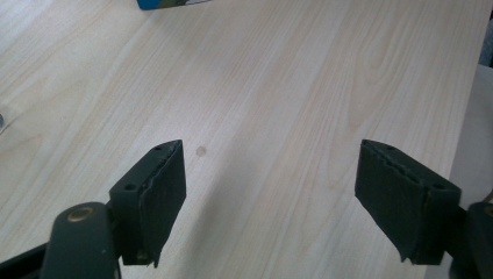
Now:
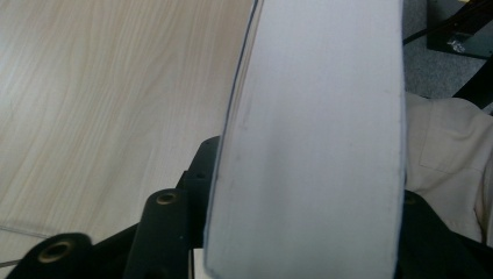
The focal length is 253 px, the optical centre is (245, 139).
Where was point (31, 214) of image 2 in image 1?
out of view
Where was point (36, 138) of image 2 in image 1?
out of view
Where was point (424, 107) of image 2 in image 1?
out of view
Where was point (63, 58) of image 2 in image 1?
out of view
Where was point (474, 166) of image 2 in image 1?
out of view
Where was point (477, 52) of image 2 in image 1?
out of view
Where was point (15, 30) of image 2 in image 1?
out of view
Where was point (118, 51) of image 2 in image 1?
out of view
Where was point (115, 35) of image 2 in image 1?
out of view
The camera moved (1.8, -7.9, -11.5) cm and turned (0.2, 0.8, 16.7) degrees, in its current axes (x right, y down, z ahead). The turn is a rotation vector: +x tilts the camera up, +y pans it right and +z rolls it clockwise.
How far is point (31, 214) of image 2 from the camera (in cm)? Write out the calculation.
In image 1: out of view, so can't triangulate
Estimated depth: about 26.4 cm
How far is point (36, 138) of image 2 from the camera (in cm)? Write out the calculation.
In image 1: out of view, so can't triangulate
Estimated depth: about 28.9 cm
